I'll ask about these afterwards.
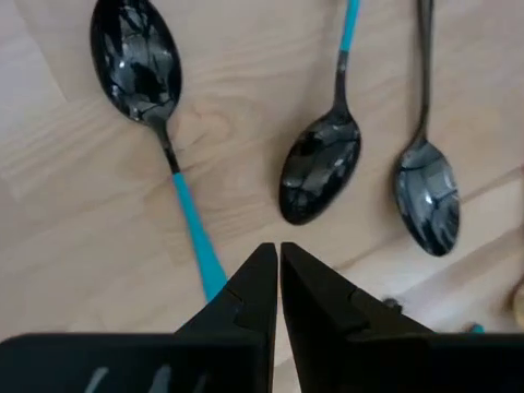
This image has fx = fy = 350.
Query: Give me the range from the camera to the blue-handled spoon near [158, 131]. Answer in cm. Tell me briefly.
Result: Roughly 15.7 centimetres.
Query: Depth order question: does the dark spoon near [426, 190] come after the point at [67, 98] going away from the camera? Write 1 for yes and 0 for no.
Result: 1
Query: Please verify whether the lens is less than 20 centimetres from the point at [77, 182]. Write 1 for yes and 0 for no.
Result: 1
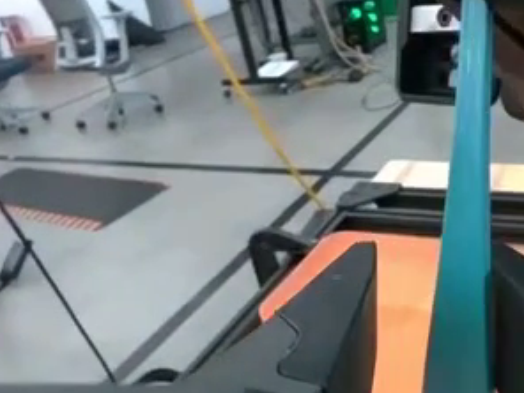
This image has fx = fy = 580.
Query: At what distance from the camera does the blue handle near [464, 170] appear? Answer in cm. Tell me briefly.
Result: Somewhere near 9.1 centimetres.
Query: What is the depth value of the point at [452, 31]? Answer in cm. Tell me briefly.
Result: Its depth is about 18.2 centimetres.
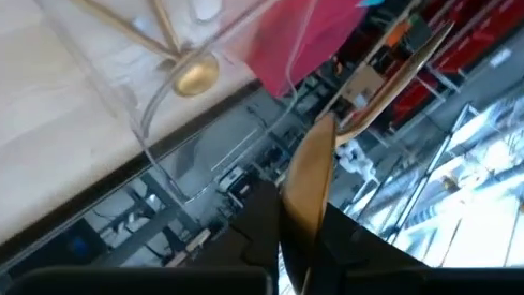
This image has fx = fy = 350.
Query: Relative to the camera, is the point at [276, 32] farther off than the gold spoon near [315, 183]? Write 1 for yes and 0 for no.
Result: 1
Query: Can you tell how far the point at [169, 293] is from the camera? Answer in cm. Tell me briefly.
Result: It's roughly 3.5 centimetres from the lens.
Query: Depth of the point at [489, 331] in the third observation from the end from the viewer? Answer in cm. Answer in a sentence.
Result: The point at [489, 331] in the third observation from the end sits about 29.4 centimetres away.
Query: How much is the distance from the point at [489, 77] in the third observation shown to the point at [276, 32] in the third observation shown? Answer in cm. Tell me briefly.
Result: That's roughly 452.9 centimetres.
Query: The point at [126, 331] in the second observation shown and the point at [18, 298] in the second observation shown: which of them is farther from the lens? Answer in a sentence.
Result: The point at [18, 298] in the second observation shown is deeper.
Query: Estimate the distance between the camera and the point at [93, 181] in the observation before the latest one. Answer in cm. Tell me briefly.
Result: 350.4 centimetres.
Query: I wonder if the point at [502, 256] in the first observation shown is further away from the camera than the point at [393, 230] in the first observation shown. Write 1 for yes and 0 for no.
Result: 1
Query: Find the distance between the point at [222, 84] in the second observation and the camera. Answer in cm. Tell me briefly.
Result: Looks like 482.7 centimetres.
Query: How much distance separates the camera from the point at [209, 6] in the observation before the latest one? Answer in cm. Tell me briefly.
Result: Around 594.7 centimetres.
